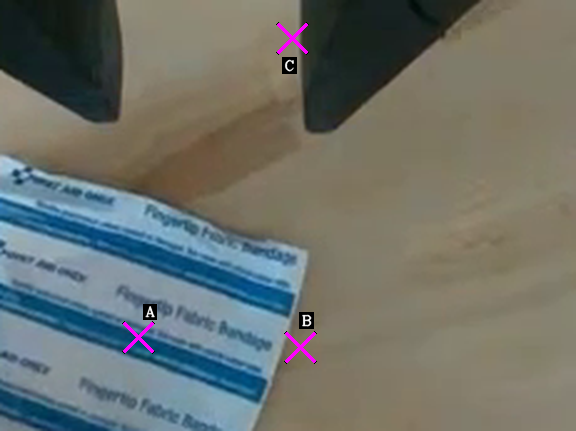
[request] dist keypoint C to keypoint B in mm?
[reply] 61 millimeters
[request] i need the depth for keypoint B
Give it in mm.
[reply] 151 millimeters
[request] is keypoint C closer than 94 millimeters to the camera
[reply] nope
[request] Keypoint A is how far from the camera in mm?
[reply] 150 millimeters
